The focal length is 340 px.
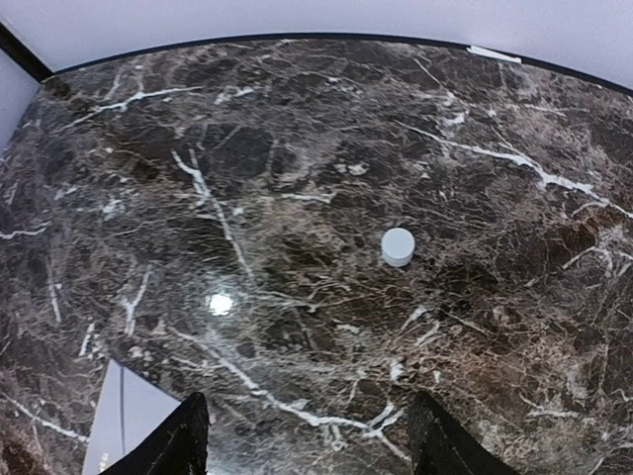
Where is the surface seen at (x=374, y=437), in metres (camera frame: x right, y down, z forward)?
(0.048, 0.144, 0.213)

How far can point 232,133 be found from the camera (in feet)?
1.057

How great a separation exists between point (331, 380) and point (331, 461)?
2.52 inches

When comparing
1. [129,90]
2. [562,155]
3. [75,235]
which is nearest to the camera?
[562,155]

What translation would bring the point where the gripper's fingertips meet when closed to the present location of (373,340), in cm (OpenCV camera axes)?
(4.8, 2.3, 14.3)

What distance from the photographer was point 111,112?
0.384m

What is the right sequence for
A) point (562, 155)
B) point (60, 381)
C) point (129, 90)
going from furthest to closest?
point (129, 90)
point (60, 381)
point (562, 155)

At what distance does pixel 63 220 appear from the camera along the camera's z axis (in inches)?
13.51

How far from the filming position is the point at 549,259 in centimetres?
22.4

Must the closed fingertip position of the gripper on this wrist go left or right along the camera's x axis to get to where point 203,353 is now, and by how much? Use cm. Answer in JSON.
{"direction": "left", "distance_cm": 8.6}

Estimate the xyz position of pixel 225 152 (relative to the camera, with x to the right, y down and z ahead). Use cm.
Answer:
(-8.0, -8.3, 31.6)

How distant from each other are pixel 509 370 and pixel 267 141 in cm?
28.5

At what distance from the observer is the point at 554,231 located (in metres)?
0.230

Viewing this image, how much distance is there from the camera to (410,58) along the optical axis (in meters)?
0.311

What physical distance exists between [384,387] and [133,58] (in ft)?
1.742

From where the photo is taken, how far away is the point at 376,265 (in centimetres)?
25.3

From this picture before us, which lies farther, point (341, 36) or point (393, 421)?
point (341, 36)

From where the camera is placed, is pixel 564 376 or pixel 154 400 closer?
pixel 564 376

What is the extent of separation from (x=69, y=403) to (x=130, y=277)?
16.0 centimetres

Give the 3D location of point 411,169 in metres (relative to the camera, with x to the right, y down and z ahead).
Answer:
(0.088, -0.057, 0.272)

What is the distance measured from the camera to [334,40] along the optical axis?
34.0 centimetres

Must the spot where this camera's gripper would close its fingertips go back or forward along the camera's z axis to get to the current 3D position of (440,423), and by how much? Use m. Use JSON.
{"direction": "back", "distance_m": 0.021}

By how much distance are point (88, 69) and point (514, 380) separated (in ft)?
2.298

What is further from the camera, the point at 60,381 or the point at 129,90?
the point at 129,90

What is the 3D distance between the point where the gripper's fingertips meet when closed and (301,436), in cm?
16.1

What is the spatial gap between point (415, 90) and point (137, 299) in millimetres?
331

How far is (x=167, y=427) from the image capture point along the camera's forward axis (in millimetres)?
71
